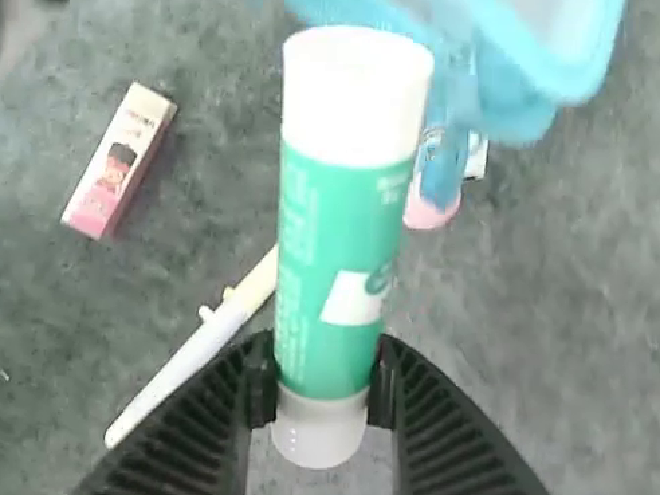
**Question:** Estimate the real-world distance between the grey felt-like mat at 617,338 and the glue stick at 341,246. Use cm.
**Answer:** Straight line: 19.9 cm.

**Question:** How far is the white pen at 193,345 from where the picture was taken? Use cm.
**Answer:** Estimated at 24.2 cm.

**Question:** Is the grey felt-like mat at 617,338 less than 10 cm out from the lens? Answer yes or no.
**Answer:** No

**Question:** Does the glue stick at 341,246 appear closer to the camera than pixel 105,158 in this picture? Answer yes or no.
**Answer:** Yes

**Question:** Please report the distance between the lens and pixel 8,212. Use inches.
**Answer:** About 9.6 in from the camera.

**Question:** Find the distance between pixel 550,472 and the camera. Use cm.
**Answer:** Roughly 25.5 cm.

